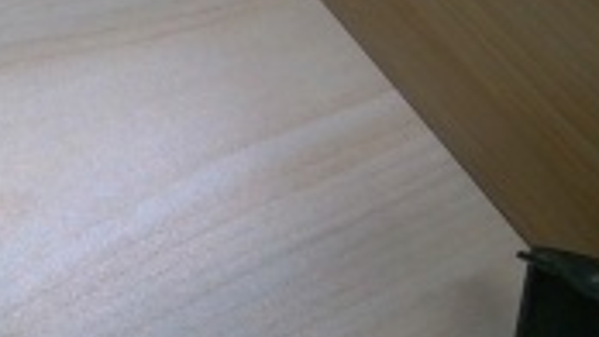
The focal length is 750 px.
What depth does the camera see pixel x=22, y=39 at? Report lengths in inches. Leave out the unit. 6.2
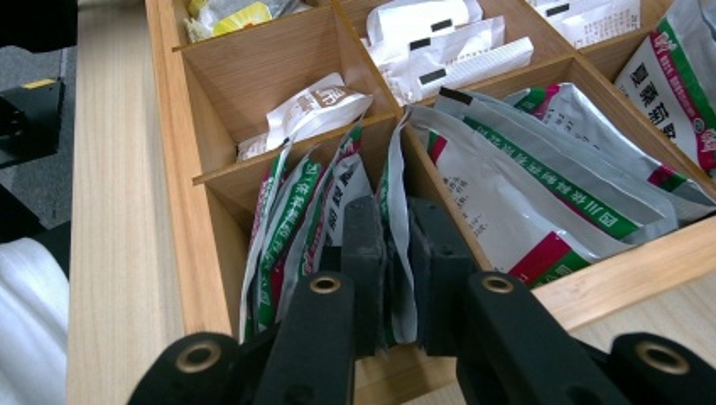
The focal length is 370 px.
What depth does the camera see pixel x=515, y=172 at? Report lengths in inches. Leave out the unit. 4.3
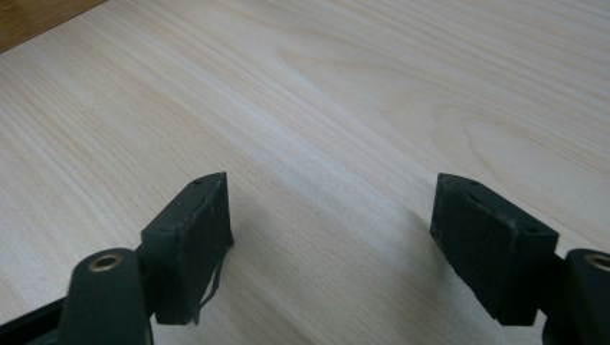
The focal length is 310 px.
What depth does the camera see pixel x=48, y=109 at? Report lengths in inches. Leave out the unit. 5.3
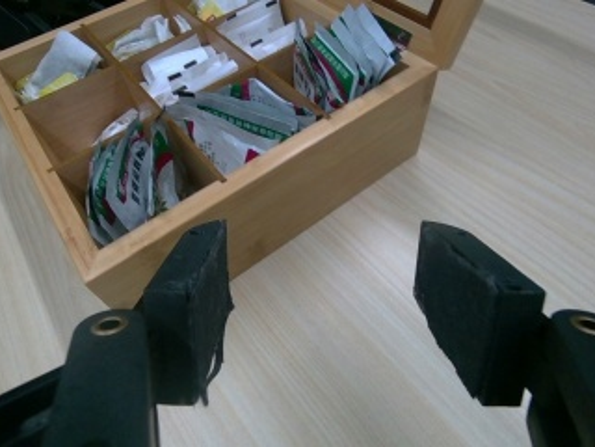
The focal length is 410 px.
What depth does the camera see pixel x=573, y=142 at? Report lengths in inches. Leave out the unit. 12.1
